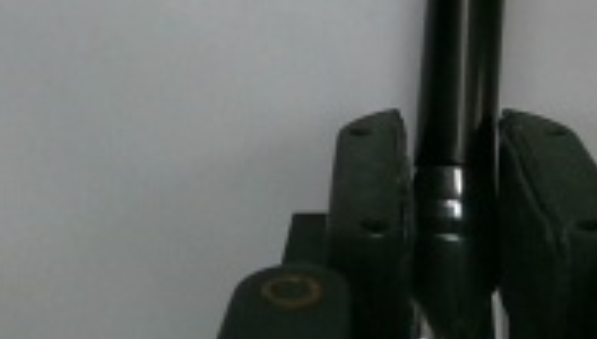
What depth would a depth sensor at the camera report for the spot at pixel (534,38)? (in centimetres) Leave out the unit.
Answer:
11.2
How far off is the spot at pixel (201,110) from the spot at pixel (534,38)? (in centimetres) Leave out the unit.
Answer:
5.3
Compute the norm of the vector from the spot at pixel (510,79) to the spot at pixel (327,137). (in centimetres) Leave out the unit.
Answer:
3.0
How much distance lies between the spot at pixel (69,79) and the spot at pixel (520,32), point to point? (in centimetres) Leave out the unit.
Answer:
7.1
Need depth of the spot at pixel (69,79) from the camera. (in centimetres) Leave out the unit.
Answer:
11.9
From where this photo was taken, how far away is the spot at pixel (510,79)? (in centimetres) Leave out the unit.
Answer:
11.1
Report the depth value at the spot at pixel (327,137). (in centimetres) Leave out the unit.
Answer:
11.4
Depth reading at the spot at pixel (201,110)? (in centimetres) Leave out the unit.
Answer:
11.6
